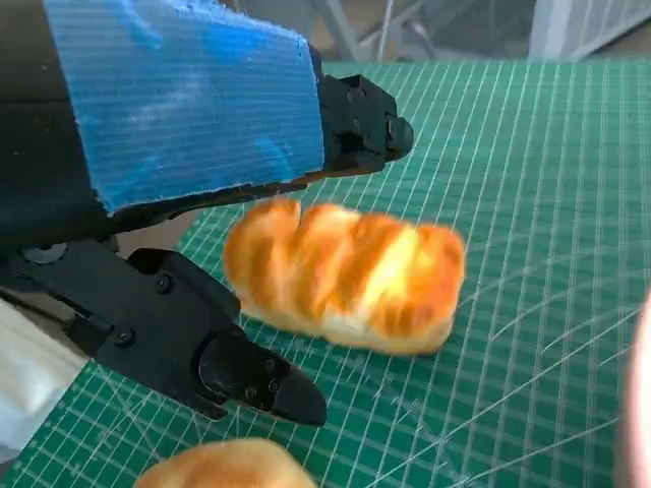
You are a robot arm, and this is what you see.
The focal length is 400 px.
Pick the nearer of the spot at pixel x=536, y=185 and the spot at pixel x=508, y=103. The spot at pixel x=536, y=185.
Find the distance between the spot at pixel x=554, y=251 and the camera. 18.8 cm.
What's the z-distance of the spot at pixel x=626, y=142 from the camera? 21.8 cm.
